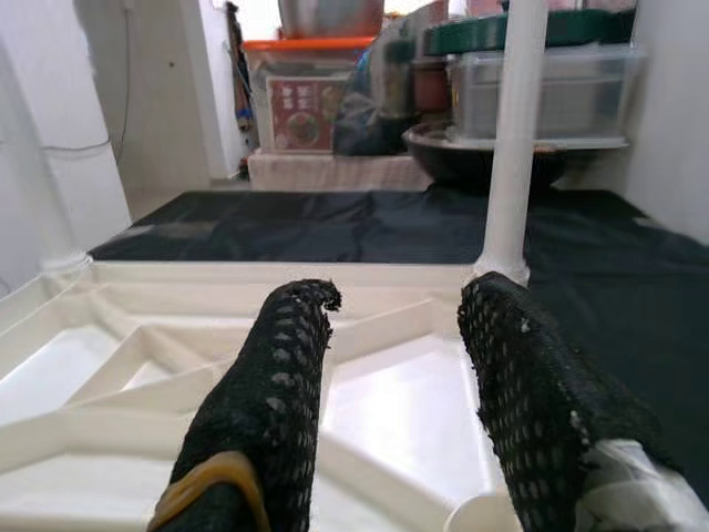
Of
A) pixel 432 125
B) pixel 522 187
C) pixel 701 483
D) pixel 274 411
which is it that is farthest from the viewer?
pixel 432 125

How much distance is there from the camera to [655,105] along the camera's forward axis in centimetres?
65.7

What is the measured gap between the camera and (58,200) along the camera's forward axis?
46.9 centimetres

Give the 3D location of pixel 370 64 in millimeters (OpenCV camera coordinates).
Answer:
(44, -473, 1078)

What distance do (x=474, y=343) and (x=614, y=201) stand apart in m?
0.74

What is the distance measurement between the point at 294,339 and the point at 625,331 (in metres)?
0.41

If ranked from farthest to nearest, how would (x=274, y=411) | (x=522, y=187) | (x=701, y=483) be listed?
(x=522, y=187)
(x=701, y=483)
(x=274, y=411)

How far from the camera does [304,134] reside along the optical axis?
116.5cm

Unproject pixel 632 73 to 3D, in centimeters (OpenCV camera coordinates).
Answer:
(41.5, -27.8, 66.0)

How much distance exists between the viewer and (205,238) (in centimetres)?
63.7

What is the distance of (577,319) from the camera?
411 millimetres

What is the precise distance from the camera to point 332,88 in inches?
43.30

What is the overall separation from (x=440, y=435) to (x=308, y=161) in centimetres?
95.9

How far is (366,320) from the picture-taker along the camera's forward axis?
0.36 m

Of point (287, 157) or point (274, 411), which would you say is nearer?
point (274, 411)

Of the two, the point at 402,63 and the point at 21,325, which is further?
the point at 402,63

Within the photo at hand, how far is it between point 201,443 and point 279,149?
1195 mm

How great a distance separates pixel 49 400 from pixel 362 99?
3.109 ft

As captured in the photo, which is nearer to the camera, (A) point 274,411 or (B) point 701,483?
(A) point 274,411

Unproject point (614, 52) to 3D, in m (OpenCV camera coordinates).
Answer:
(0.380, -0.303, 0.646)

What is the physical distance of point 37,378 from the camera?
365 millimetres

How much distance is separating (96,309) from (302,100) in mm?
839

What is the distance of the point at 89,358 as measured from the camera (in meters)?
0.39
